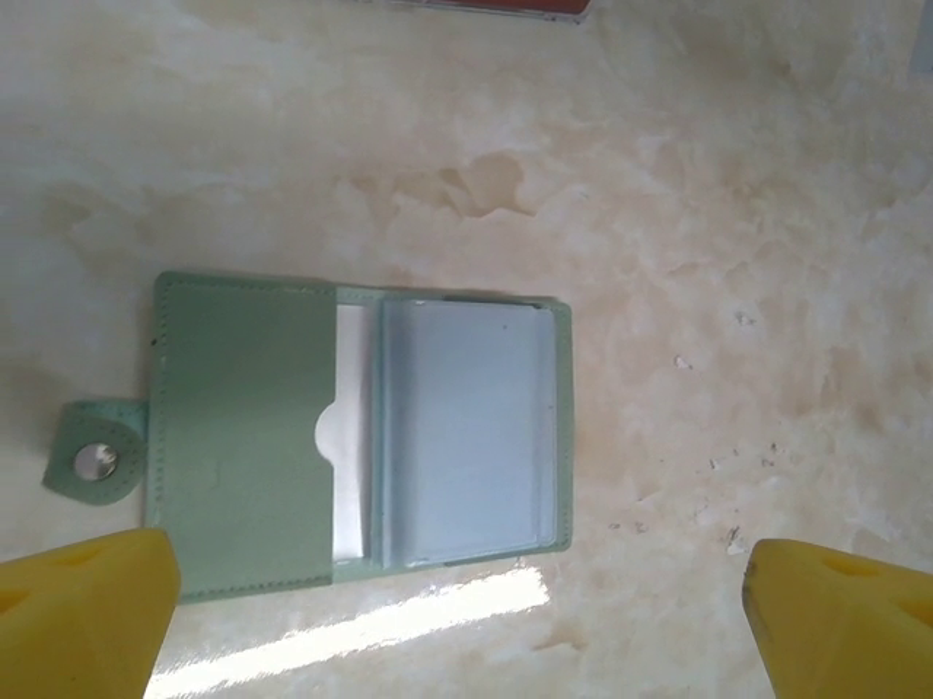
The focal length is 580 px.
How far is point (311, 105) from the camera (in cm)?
20.8
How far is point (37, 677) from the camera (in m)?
0.065
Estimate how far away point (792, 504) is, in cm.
30.6
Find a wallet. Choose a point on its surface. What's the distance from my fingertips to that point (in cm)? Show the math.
Where the fingertips would meet: at (461, 563), depth ~ 9.4 cm
Wallet: at (328, 433), depth ~ 20.1 cm
Forward = object depth - fingertip depth = 20.1 - 9.4 = 10.7 cm
Right of the fingertips ~ -4.6 cm
Down from the fingertips ~ -0.7 cm
Total distance = sqrt(forward**2 + right**2 + down**2) = sqrt(10.7**2 + (-4.6)**2 + (-0.7)**2) = 11.7 cm
